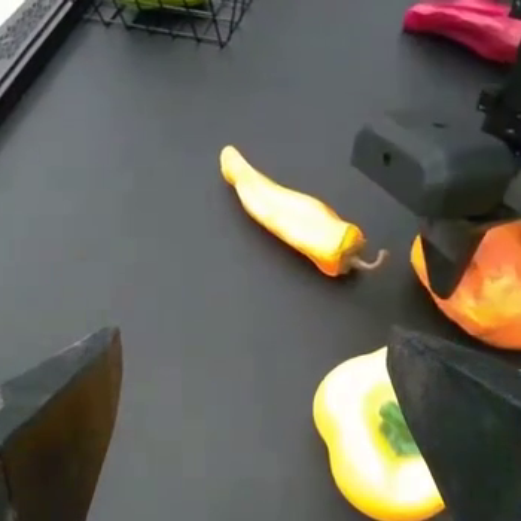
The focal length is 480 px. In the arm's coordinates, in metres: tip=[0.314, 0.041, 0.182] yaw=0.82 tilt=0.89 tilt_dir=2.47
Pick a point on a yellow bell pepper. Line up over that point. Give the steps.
Yellow bell pepper: at (378, 468)
Going straight down, the gripper lands at: (259, 477)
Error right in the image ≈ 0.050 m
Error up in the image ≈ -0.007 m
Image right, in the arm's axes = (cos(yaw), sin(yaw)) = (cos(0.82), sin(0.82)) = (0.682, 0.731)
Image up, in the arm's axes = (-sin(yaw), cos(yaw)) = (-0.731, 0.682)
Move = error right × image right + error up × image up = 0.050 × (0.682, 0.731) + (-0.007) × (-0.731, 0.682) = (0.039, 0.032) m
Target = tip + move = (0.314, 0.041) + (0.039, 0.032) = (0.353, 0.073) m
Distance to move = √(0.039² + 0.032²) = 0.050 m
Lined up to begin with (within 0.02 m)? 0.050 ≥ 0.02, so no
